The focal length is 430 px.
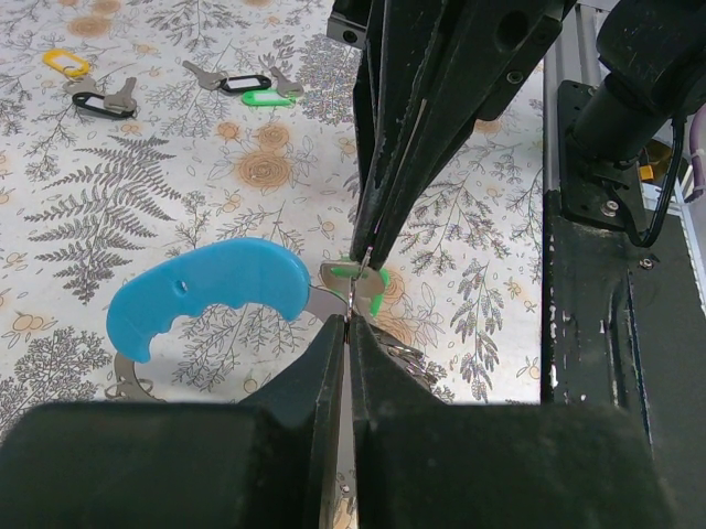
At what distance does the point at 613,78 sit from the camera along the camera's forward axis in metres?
0.349

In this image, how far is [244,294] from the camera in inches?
6.43

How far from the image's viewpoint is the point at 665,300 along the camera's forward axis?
1.052ft

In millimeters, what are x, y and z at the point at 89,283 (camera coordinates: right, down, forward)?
(-173, 9, 277)

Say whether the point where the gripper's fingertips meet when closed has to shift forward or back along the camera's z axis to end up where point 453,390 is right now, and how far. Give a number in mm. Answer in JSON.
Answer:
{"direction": "forward", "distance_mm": 119}

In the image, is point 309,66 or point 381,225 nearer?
point 381,225

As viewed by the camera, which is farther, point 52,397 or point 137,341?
point 52,397

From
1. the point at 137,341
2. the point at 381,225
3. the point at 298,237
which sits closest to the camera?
the point at 381,225

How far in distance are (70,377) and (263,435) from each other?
26.5 cm

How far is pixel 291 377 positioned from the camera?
0.091 meters

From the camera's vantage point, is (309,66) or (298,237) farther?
(309,66)

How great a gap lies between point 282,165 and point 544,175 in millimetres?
237

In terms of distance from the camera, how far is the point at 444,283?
12.23 inches

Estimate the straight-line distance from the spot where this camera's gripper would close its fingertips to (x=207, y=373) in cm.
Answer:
14.3

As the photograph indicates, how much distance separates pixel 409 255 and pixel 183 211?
171 millimetres

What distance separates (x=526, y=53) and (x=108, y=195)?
0.298 m

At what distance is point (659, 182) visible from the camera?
407 millimetres

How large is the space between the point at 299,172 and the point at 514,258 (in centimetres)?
18.5

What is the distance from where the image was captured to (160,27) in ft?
1.442

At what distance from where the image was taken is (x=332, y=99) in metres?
0.409

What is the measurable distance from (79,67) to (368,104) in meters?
0.359

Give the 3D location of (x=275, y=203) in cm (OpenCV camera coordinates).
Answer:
(-6.2, -5.2, 33.2)

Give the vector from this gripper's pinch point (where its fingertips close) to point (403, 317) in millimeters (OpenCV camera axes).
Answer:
(36, 14, 143)

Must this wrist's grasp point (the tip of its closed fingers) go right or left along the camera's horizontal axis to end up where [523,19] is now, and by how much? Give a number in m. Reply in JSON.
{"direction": "right", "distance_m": 0.047}

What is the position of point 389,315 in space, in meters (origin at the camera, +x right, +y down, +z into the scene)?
(0.023, 0.031, 0.291)

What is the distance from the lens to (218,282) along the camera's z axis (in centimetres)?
16.5

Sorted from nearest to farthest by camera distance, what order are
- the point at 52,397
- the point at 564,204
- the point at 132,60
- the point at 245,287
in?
the point at 245,287
the point at 52,397
the point at 564,204
the point at 132,60
